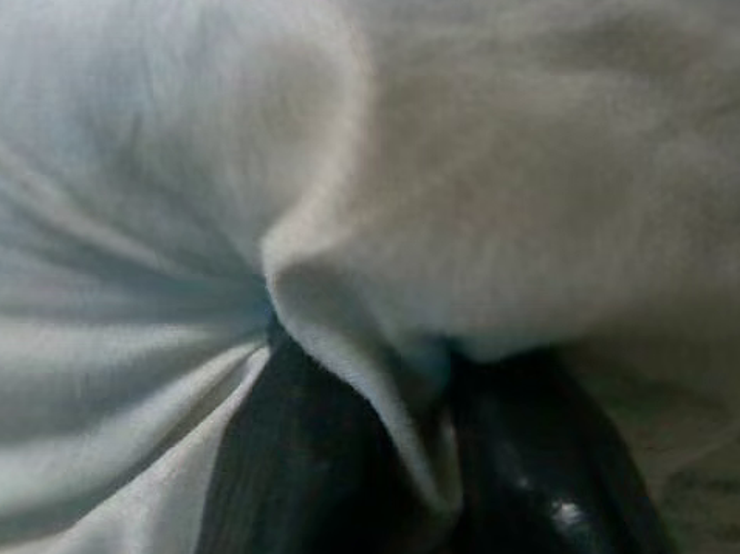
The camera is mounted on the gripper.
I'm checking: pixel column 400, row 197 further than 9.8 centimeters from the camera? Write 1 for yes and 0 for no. 0
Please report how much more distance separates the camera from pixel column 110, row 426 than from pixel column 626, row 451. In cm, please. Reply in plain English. It's 3.2 centimeters deeper.
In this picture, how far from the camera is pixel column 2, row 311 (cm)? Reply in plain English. Its depth is about 9.7 centimeters.
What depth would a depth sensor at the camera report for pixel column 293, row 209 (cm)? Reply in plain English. About 6.3 centimeters.
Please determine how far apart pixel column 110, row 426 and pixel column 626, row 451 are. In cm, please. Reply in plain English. Roughly 7.2 centimeters in a straight line.
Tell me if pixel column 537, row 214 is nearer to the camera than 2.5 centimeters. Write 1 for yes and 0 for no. 0
